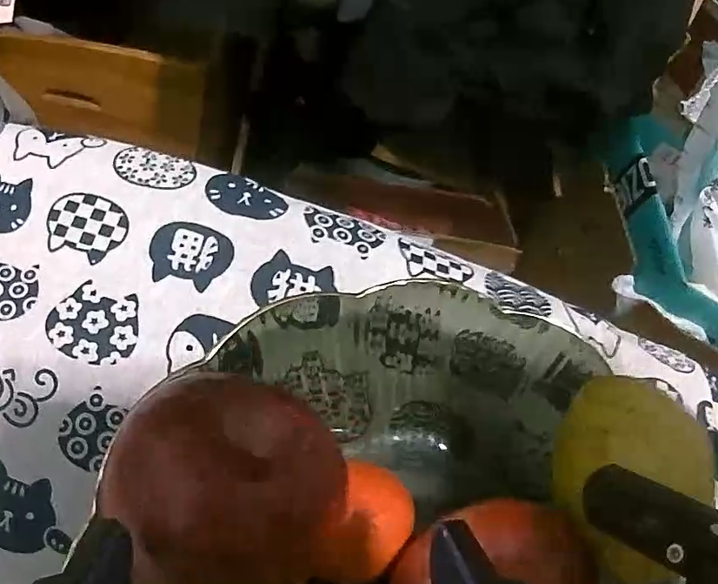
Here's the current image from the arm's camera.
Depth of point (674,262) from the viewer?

About 411 millimetres.

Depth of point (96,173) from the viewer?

About 235 millimetres.

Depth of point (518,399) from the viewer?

About 247 millimetres.

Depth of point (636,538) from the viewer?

About 116 millimetres.

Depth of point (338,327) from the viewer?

About 233 millimetres.

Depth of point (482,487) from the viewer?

About 222 millimetres.

